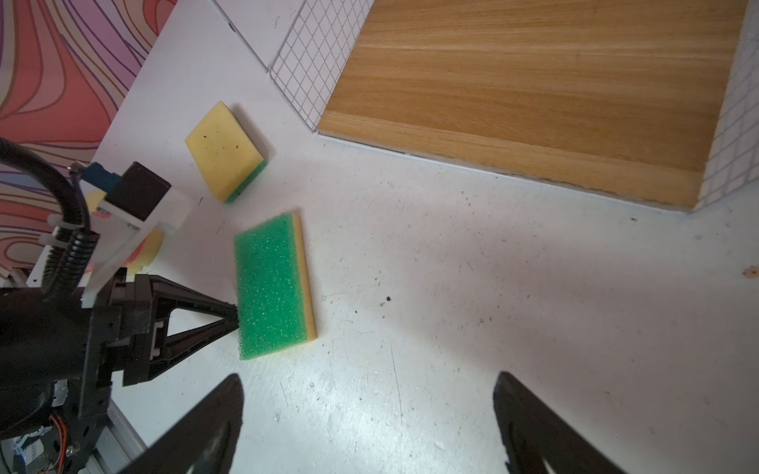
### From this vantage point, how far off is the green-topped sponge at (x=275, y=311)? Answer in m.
Around 0.247 m.

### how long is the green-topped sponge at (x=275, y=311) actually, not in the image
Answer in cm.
About 11.9 cm.

